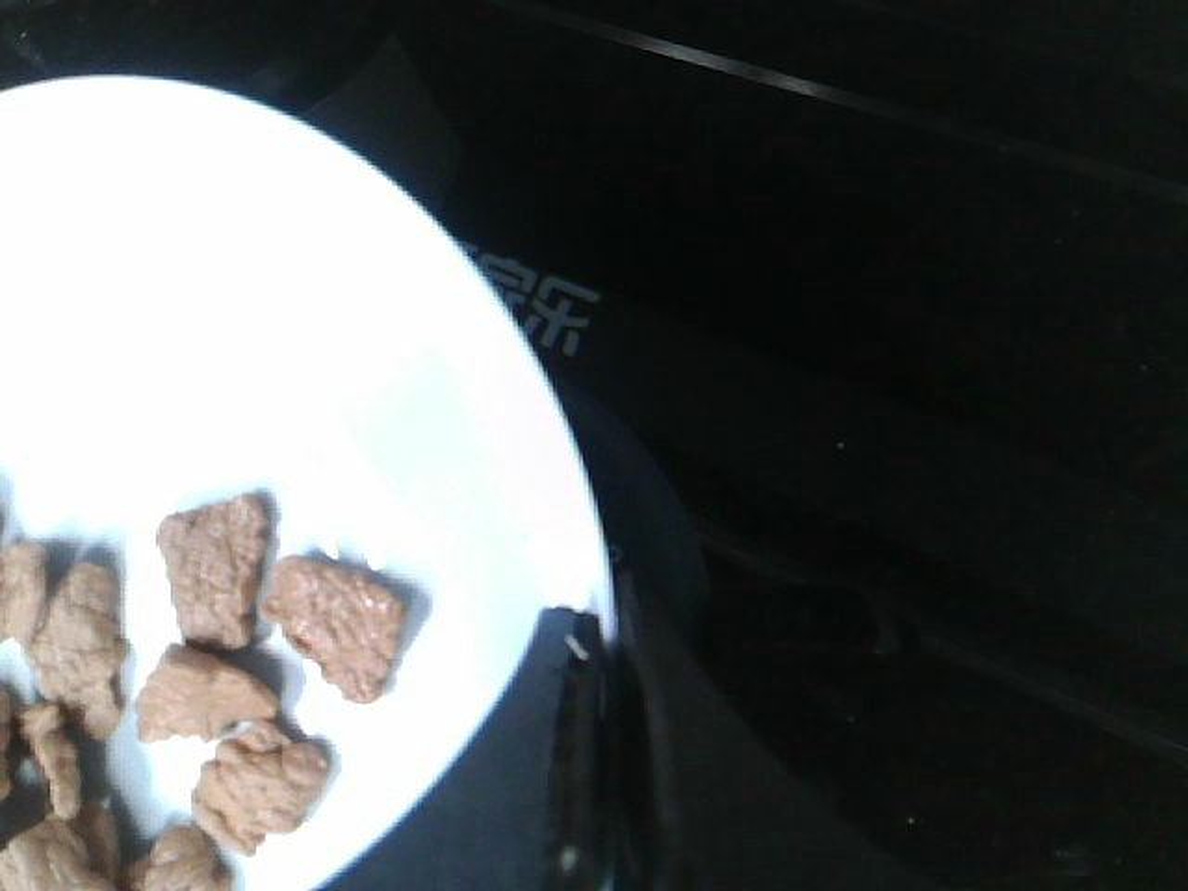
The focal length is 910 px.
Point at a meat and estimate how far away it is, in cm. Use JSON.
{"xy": [340, 617], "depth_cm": 14.2}
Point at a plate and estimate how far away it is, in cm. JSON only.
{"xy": [236, 314], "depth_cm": 14.5}
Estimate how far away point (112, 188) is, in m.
0.138
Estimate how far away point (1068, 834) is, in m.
0.156
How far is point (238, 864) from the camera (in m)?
0.145
